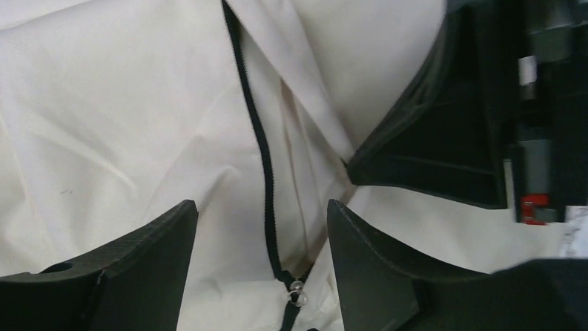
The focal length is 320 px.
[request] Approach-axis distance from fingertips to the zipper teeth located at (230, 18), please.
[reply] 4.7 inches
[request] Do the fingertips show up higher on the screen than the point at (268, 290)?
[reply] yes
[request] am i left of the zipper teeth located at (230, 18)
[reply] no
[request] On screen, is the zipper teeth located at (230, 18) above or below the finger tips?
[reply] above
